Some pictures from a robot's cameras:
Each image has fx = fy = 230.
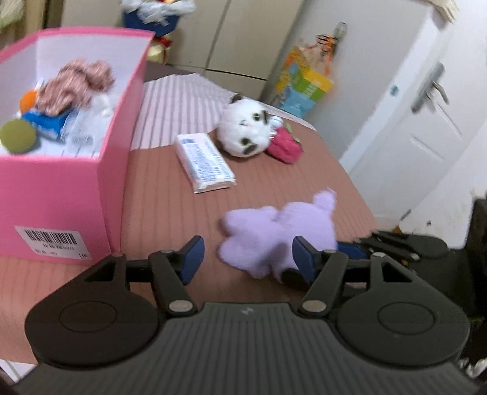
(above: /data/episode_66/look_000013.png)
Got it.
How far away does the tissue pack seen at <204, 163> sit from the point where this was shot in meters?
0.231 m from the camera.
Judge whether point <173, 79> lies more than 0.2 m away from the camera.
yes
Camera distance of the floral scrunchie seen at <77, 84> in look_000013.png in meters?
Looks like 0.164 m.
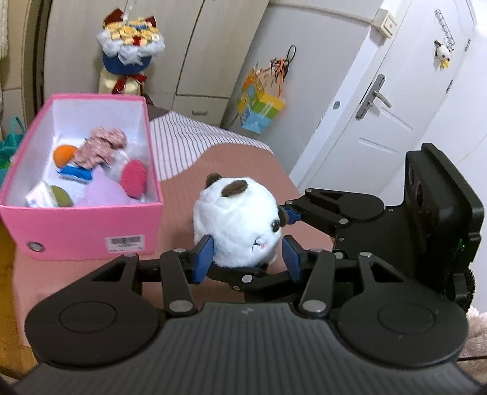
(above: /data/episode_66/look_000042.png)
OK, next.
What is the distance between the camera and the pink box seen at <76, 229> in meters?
The depth is 0.191 m.
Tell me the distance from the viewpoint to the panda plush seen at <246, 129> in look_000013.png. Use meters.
Roughly 0.252 m from the viewpoint.
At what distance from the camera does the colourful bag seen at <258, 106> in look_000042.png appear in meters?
Close to 0.887 m.
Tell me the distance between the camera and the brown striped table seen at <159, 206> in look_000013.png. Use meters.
Somewhere near 0.199 m.
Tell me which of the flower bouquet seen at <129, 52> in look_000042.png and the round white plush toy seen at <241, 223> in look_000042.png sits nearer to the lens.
Closer: the round white plush toy
